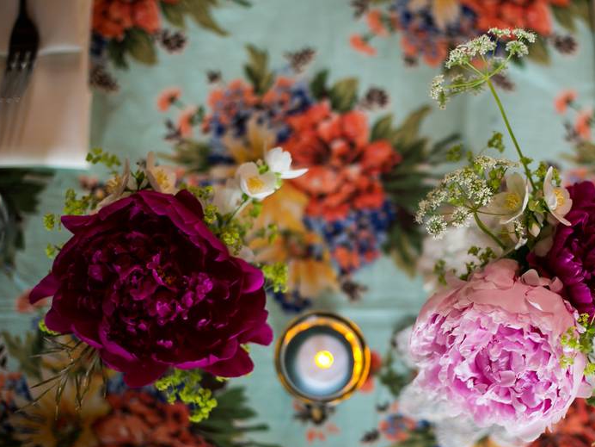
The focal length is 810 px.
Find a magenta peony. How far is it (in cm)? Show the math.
Location: (155, 290)
Edges: (60, 251), (270, 337)
Size in the image = √((270 − 60)² + (337 − 251)²) = 227 px
Real size ≈ 13.5 cm
Depth = focal length × real size ÷ size in the image = 810 × 13.5 ÷ 227 = 48.2 cm
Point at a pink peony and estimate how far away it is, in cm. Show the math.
Location: (499, 350)
Edges: (433, 295), (566, 411)
Size in the image = √((566 − 433)² + (411 − 295)²) = 176 px
Real size ≈ 10.4 cm
Depth = focal length × real size ÷ size in the image = 810 × 10.4 ÷ 176 = 47.9 cm
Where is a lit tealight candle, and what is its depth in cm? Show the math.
Location: (322, 358)
Edges: (276, 356), (369, 361)
Size in the image = √((369 − 276)² + (361 − 356)²) = 93 px
Real size ≈ 7.3 cm
Depth = focal length × real size ÷ size in the image = 810 × 7.3 ÷ 93 = 63.6 cm
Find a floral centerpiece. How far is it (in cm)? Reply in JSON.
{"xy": [540, 297], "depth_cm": 46.7}
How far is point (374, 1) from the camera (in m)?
0.72
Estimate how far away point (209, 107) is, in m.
0.70
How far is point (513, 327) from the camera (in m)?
0.46
